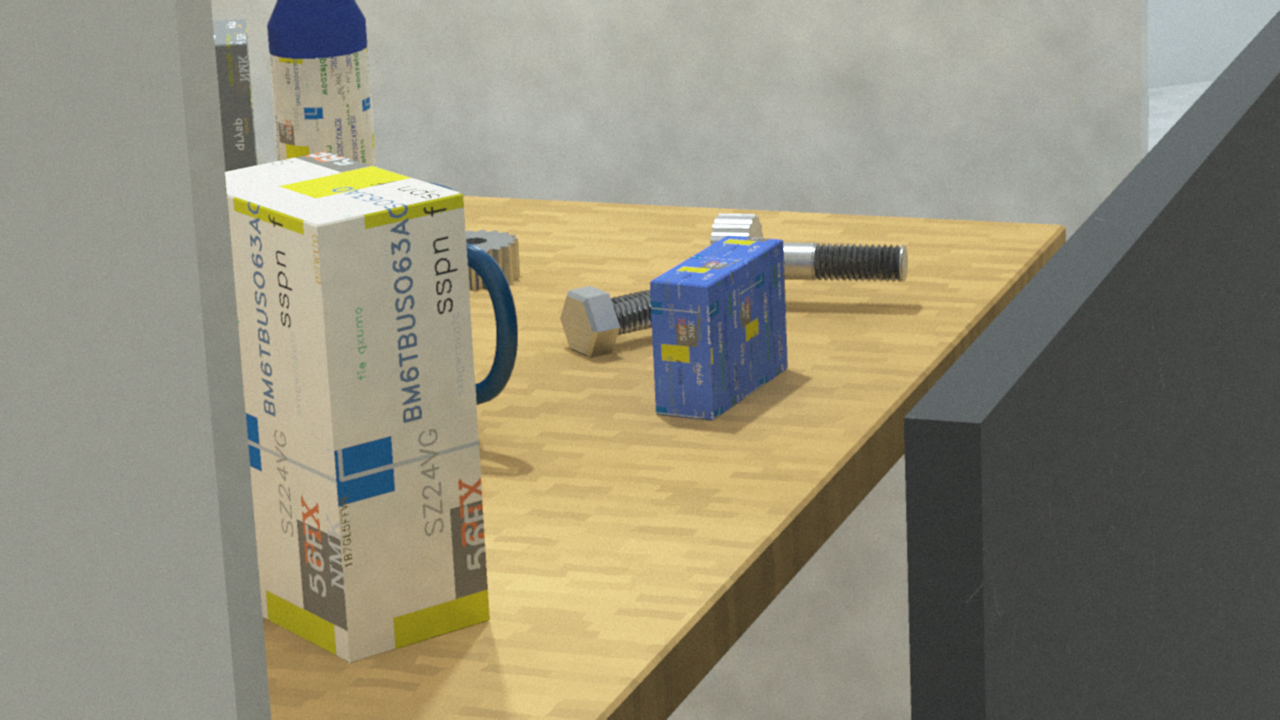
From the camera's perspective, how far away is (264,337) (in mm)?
1322

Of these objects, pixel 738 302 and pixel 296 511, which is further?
pixel 738 302

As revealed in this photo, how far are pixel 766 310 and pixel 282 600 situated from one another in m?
0.365

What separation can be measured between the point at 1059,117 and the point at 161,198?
46.81 inches

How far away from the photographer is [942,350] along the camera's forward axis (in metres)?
1.683

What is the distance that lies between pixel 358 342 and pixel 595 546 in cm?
18.9

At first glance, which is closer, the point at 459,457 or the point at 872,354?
the point at 459,457

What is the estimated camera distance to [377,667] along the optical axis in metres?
1.317

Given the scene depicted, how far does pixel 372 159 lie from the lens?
1.999 m

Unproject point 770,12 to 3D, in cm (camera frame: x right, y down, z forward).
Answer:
(8.0, -21.3, 208.4)

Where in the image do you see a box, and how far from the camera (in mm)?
(718, 327), 1586 mm

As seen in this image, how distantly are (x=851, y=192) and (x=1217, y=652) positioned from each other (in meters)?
0.951

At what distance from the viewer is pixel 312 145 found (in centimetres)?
197.5

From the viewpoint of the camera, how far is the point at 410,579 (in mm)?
1331

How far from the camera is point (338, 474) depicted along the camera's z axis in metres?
1.300

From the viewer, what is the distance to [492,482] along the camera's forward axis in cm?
152.2

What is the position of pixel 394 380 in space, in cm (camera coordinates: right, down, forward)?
(-9.4, 0.8, 130.6)

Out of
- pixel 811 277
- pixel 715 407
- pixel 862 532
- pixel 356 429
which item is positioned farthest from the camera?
pixel 862 532
